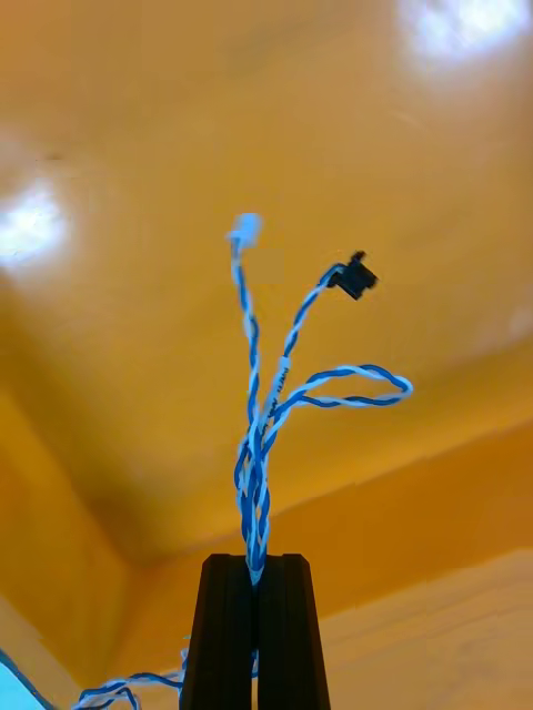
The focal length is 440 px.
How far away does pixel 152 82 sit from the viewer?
0.549ft

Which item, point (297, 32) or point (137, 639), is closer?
point (297, 32)

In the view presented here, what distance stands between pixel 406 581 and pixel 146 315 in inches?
6.31

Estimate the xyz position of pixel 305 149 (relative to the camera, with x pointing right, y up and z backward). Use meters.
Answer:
(0.020, 0.084, -0.178)

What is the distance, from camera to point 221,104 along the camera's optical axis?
171mm

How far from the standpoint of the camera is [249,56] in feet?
0.544

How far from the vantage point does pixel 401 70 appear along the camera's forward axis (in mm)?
169

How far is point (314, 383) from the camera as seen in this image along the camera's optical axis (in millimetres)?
210

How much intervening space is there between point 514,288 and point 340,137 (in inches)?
4.18

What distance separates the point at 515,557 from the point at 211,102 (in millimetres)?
218

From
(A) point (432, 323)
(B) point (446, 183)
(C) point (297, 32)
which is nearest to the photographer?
(C) point (297, 32)

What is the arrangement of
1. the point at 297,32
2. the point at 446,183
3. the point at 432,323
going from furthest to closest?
the point at 432,323 → the point at 446,183 → the point at 297,32

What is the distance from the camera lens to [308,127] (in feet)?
0.574

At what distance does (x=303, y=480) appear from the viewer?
23.2 cm

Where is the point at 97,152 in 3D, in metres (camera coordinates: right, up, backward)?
(-0.064, 0.082, -0.175)

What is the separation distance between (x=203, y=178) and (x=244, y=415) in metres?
0.111

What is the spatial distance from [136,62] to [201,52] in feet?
0.083

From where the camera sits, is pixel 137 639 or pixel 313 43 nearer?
pixel 313 43

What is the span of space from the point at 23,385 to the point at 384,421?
0.582 feet

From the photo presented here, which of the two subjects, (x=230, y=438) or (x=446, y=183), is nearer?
(x=446, y=183)

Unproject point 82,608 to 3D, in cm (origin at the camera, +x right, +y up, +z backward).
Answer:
(-8.1, -11.8, -20.1)

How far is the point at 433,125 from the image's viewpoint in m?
0.176

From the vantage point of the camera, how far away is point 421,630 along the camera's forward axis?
7.23 inches
